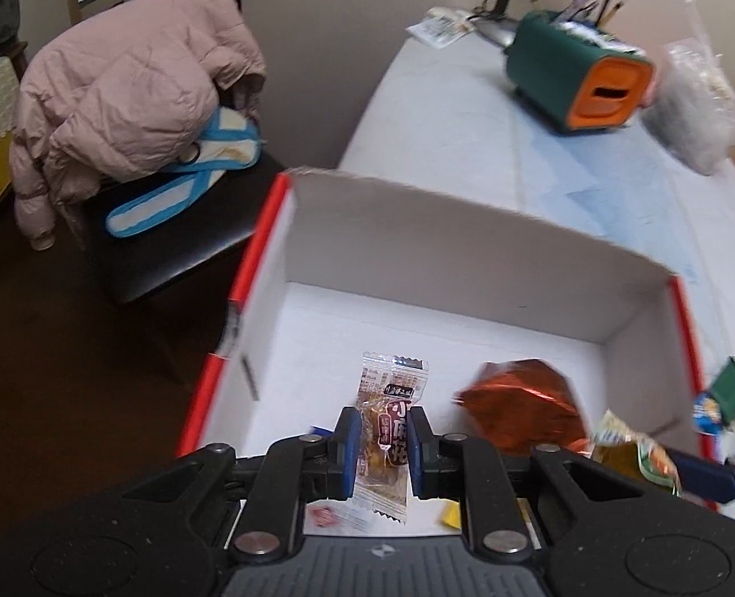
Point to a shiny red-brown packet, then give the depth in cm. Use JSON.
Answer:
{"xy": [522, 404], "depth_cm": 22.9}

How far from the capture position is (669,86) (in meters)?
0.52

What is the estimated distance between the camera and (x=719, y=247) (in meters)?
0.46

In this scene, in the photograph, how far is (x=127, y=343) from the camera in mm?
992

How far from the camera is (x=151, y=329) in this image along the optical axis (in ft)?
2.94

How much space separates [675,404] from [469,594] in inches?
9.88

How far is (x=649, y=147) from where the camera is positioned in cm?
57.3

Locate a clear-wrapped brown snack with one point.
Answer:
(387, 432)

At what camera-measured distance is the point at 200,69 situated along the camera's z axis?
0.67 metres

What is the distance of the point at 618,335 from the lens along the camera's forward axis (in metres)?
0.30

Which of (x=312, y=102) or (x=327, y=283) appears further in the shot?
(x=312, y=102)

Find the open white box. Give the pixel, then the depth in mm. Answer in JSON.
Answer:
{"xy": [443, 257], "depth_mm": 279}

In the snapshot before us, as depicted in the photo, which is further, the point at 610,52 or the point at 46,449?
the point at 46,449

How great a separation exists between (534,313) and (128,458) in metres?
0.95

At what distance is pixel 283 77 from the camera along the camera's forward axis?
3.493ft

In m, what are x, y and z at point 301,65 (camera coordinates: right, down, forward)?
(-0.184, -0.639, 1.027)

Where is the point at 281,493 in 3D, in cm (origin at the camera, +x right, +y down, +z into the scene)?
(-1.7, 3.7, 7.3)

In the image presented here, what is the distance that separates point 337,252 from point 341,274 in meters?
0.02

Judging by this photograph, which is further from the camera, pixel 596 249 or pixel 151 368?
pixel 151 368

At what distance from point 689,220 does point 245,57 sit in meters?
0.88
